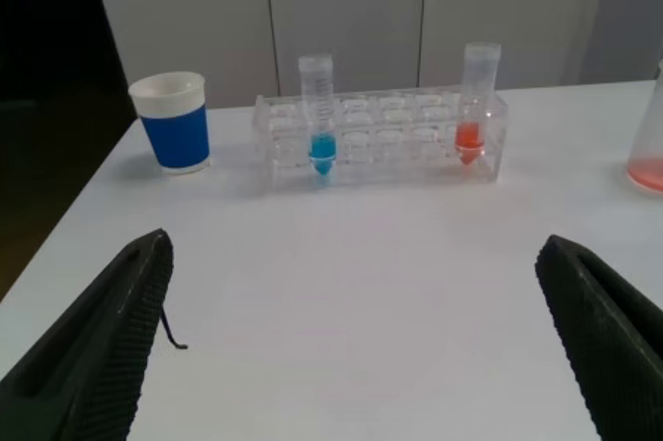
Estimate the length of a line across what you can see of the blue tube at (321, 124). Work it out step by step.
Physical size ≈ 11.0 cm
Edge pixels: (314, 56), (327, 174)
Apparent size = √((327 - 314)² + (174 - 56)²) = 119 px
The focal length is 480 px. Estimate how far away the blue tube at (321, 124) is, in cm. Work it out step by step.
Distance from the camera = focal length · physical size / apparent size = 480 · 11.0 / 119 = 44.4 cm
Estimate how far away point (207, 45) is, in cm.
124.6
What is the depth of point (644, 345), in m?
0.081
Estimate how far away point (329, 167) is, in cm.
48.0
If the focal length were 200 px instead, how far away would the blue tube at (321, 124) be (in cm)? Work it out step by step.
Distance from the camera = focal length · physical size / apparent size = 200 · 11.0 / 119 = 18.5 cm
